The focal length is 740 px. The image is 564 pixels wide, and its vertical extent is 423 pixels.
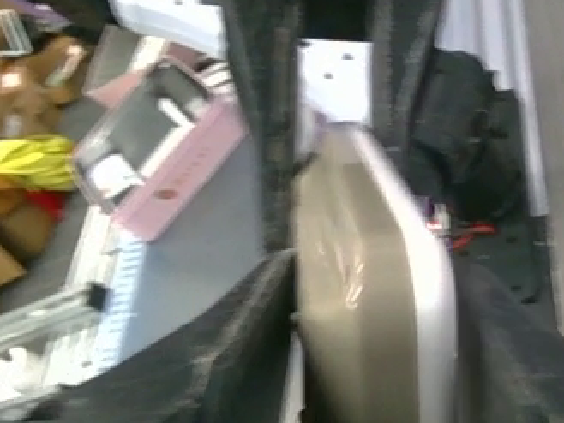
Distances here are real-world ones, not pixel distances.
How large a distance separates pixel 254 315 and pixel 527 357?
0.039 meters

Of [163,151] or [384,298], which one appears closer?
[384,298]

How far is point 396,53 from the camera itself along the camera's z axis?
0.616 feet

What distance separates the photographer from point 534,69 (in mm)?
616

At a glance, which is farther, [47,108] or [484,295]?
[47,108]

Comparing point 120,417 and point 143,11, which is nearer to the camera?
point 120,417

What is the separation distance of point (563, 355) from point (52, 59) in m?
3.443

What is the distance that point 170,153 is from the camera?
0.827 meters

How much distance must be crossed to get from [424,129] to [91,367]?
49.1 cm

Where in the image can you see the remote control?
[378,374]

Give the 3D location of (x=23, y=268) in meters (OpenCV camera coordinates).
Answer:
(-0.875, 0.192, 2.699)

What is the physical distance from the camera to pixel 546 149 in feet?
1.855

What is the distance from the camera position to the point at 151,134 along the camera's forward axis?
93.1 centimetres

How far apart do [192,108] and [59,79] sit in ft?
8.527

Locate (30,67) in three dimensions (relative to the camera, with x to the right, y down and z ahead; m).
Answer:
(-1.046, -0.609, 3.274)

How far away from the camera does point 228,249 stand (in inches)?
29.99

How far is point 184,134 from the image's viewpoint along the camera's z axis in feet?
2.842

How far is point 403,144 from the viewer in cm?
19.7
